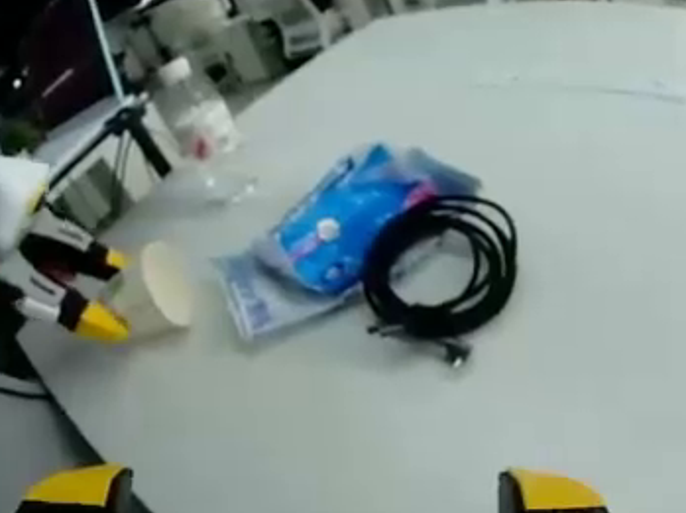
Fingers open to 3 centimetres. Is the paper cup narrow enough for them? No.
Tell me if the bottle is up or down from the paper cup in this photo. Up.
